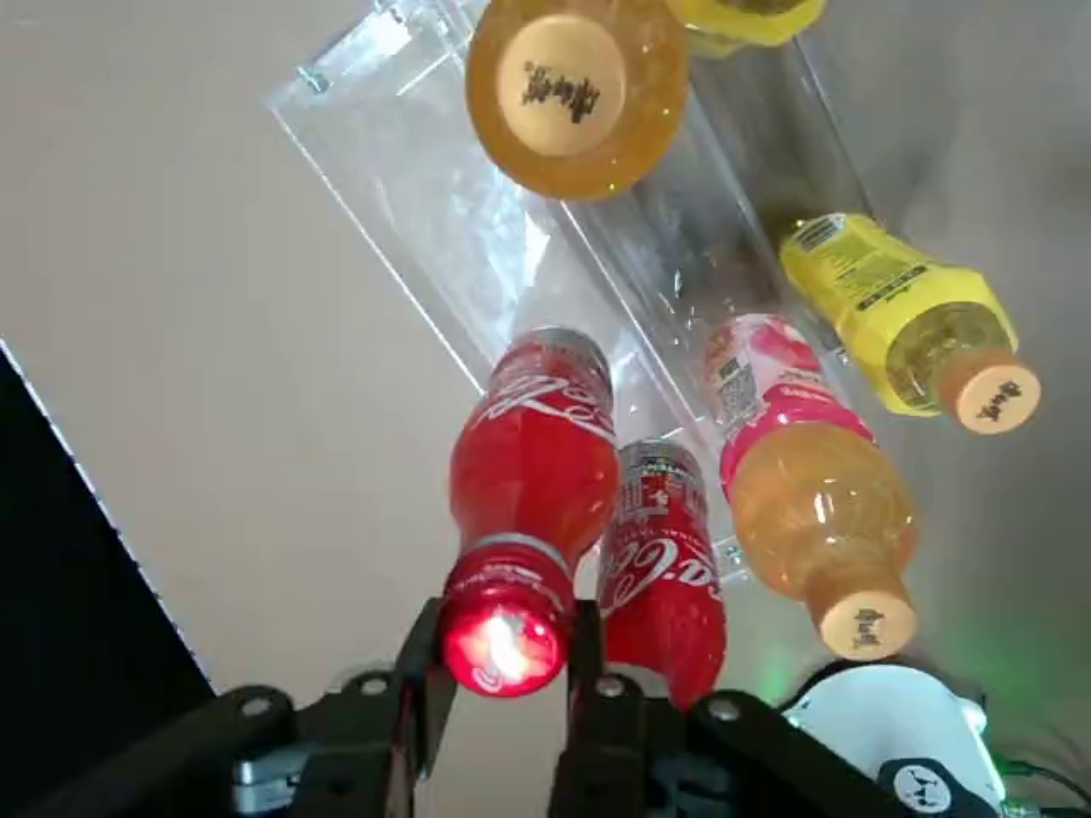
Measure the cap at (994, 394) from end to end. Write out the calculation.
Real span ~ 3.5 cm
Edges: (952, 356), (1024, 422)
Span in the image = sqrt((1024 - 952)**2 + (422 - 356)**2) = 98 px
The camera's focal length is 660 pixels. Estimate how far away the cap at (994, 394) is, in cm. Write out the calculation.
Depth = focal length * real span / span in the image = 660 * 3.5 / 98 = 23.6 cm
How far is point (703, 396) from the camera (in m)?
0.365
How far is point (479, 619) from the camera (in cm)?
13.3
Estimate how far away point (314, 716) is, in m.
0.105
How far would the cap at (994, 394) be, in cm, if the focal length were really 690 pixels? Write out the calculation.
Depth = focal length * real span / span in the image = 690 * 3.5 / 98 = 24.6 cm
